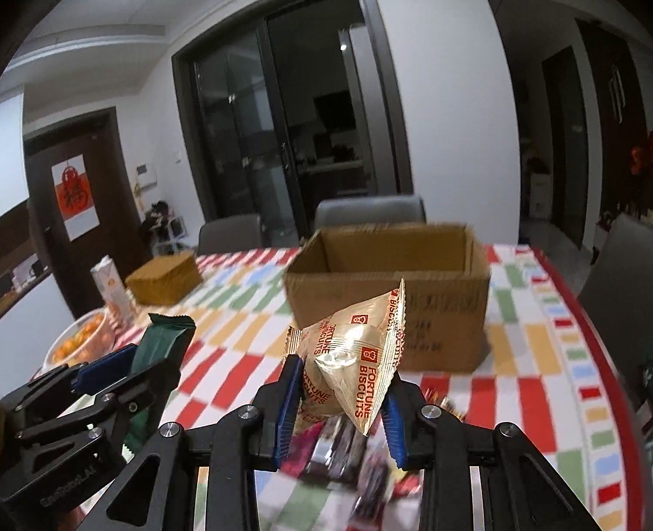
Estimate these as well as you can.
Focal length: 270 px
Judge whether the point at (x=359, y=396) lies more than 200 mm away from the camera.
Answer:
No.
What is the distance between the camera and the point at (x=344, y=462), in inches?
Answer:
Close to 8.5 in.
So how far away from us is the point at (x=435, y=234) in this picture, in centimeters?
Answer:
36.9 cm or so.
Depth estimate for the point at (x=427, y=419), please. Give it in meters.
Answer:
I'd estimate 0.066 m.
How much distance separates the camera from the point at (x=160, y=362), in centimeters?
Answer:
I'd estimate 11.2 cm.
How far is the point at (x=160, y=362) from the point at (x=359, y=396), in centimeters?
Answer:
Somewhere around 10.1 cm.
